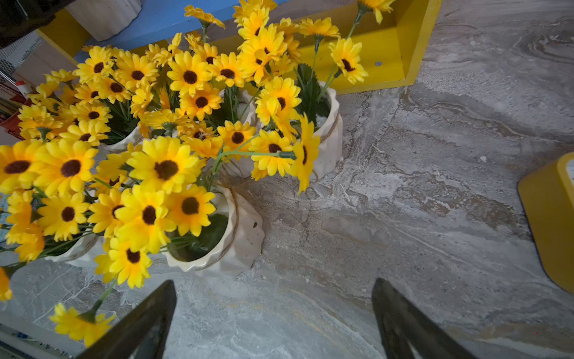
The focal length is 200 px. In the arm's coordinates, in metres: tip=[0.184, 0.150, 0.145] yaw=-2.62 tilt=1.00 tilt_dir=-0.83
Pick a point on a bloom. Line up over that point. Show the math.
Bloom: at (345, 50)
Going straight down, the gripper lands at: (319, 294)
Gap right in the image ≈ 0.057 m
Gap up in the image ≈ 0.165 m
Image right, in the arm's axes = (cos(yaw), sin(yaw)) = (cos(-2.62), sin(-2.62)) = (-0.867, -0.498)
Image up, in the arm's axes = (-sin(yaw), cos(yaw)) = (0.498, -0.867)
Move = gap right · image right + gap up · image up = 0.057 · (-0.867, -0.498) + 0.165 · (0.498, -0.867) = (0.033, -0.171) m
Target = tip + move = (0.184, 0.150) + (0.033, -0.171) = (0.217, -0.021) m
Length of the move = √(0.033² + (-0.171)²) = 0.174 m
Already lined up (within 0.02 m)? 0.174 ≥ 0.02, so no
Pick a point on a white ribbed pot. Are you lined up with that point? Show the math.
White ribbed pot: at (104, 16)
Going straight down, the gripper lands at: (319, 294)
Gap right in the image ≈ -0.252 m
Gap up in the image ≈ 0.330 m
Image right, in the arm's axes = (cos(yaw), sin(yaw)) = (cos(-2.62), sin(-2.62)) = (-0.867, -0.498)
Image up, in the arm's axes = (-sin(yaw), cos(yaw)) = (0.498, -0.867)
Move = gap right · image right + gap up · image up = -0.252 · (-0.867, -0.498) + 0.330 · (0.498, -0.867) = (0.383, -0.161) m
Target = tip + move = (0.184, 0.150) + (0.383, -0.161) = (0.567, -0.011) m
Length of the move = √(0.383² + (-0.161)²) = 0.415 m
Lined up (within 0.02 m)? 0.415 ≥ 0.02, so no
